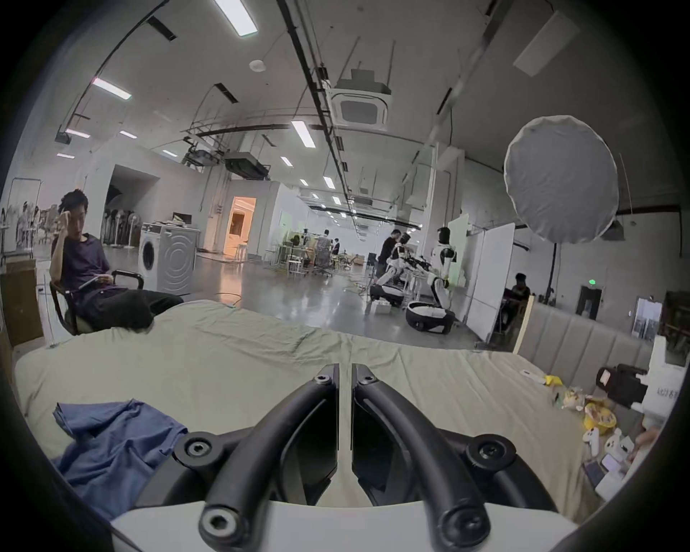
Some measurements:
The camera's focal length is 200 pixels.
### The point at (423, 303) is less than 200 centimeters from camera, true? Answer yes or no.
no

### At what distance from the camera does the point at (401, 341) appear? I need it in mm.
~2299 millimeters

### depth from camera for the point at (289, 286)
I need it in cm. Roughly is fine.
~413 centimeters

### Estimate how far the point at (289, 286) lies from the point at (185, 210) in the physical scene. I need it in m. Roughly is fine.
~5.09 meters

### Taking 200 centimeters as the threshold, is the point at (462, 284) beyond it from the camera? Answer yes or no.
yes

